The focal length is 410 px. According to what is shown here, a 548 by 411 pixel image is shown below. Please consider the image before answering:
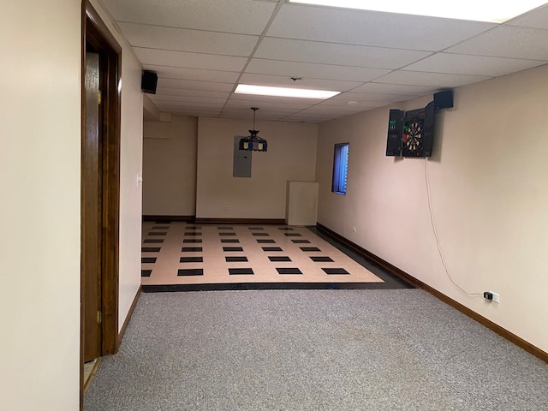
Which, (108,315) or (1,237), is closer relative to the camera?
(1,237)

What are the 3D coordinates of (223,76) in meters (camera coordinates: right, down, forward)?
(-0.52, -1.32, 4.22)

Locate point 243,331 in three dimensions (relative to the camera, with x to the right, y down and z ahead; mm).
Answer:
(-256, 1065, 3469)

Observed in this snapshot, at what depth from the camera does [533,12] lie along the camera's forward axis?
2.19m

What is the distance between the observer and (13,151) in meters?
1.24

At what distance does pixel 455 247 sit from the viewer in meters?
4.32

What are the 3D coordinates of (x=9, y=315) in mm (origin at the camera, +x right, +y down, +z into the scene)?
(-803, 334, 1250)

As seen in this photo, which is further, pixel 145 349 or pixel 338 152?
pixel 338 152

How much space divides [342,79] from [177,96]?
262cm

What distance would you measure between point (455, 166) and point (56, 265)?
3948 millimetres

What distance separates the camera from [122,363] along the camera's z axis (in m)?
2.88

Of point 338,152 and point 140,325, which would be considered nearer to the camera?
point 140,325

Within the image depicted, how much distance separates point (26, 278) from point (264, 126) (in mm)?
8161

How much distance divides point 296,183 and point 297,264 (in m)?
3.64

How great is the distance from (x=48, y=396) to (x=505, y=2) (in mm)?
2862

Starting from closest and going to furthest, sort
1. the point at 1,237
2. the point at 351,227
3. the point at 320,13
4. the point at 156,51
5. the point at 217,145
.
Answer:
the point at 1,237 < the point at 320,13 < the point at 156,51 < the point at 351,227 < the point at 217,145

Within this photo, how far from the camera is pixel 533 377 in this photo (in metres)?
2.93

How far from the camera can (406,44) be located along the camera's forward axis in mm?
2857

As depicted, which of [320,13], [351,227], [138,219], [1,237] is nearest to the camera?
[1,237]

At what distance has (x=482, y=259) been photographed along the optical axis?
3.93 meters

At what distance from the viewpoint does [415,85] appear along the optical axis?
4289 millimetres

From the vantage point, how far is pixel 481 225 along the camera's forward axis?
155 inches

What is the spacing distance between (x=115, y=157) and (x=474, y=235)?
335 cm
